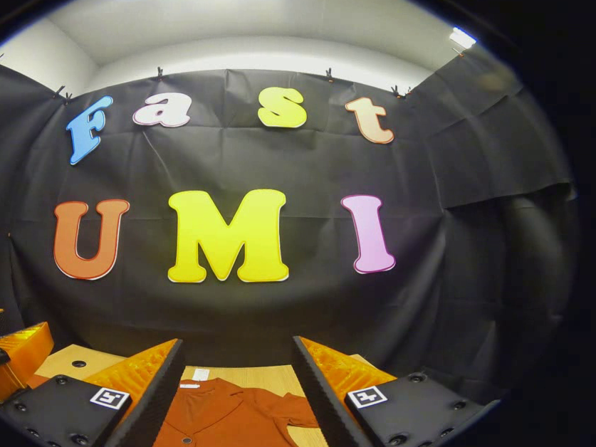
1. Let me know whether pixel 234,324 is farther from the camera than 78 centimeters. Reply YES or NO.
NO
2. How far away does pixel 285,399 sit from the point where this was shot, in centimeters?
42.0 centimeters
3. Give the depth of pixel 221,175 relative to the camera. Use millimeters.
694 millimeters
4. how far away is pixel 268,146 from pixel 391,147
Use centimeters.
56.4 centimeters
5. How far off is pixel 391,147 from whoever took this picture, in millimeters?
929 millimeters
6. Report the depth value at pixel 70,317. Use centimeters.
40.6 centimeters
